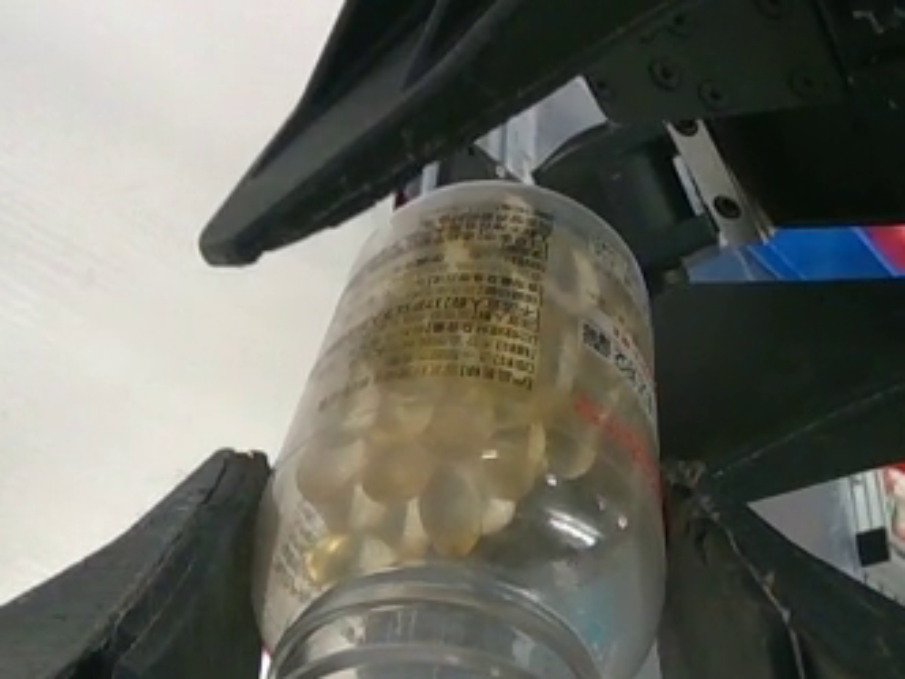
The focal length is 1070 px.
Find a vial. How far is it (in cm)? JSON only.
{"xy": [459, 530], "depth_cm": 11.0}
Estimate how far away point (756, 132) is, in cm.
19.4
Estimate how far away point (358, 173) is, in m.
0.14
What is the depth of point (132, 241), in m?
0.42
